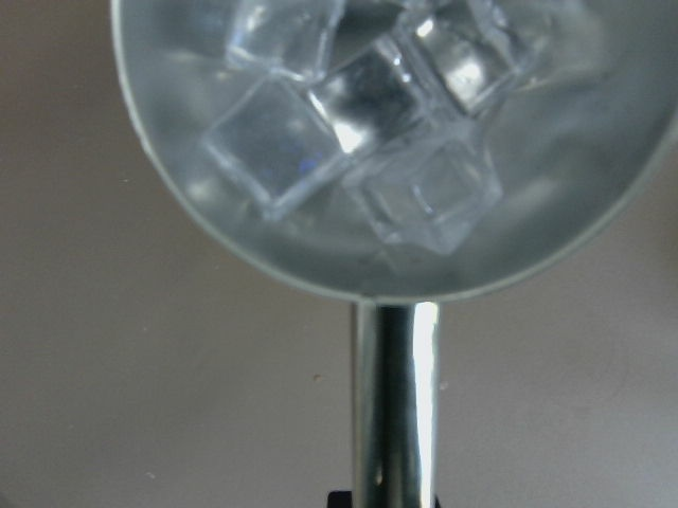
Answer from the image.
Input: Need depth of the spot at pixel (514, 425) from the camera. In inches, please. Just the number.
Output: 12.5
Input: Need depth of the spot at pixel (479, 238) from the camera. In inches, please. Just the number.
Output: 5.0
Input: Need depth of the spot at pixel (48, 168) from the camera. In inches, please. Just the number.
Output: 11.4
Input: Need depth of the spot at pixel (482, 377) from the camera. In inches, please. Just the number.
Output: 12.3
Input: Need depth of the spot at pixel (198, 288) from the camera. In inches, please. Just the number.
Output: 11.8
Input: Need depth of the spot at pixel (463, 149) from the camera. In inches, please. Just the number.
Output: 5.3
